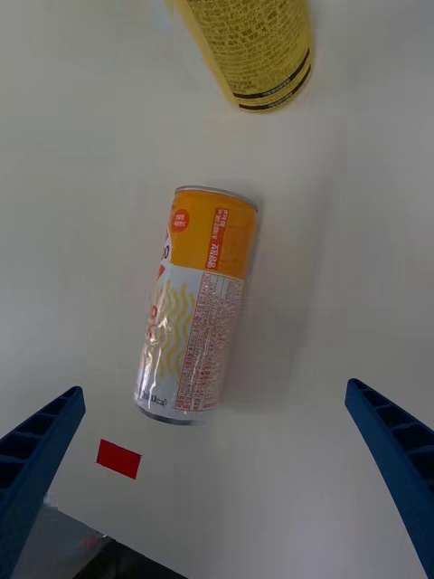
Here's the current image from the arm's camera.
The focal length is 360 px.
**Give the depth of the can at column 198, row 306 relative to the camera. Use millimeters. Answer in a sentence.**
The can at column 198, row 306 is at a depth of 195 mm.

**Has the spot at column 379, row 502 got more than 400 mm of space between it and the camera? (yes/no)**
No

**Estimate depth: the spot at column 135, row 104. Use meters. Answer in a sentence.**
In camera coordinates, the spot at column 135, row 104 has a depth of 0.274 m.

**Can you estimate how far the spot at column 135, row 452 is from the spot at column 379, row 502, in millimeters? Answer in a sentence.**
distance from the spot at column 379, row 502 to the spot at column 135, row 452 is roughly 163 mm

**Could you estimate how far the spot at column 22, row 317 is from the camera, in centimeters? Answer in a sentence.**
The spot at column 22, row 317 lies at roughly 30.0 cm from the camera.

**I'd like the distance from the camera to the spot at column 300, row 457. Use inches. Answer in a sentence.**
Measured from the camera, the spot at column 300, row 457 is 8.7 in away.

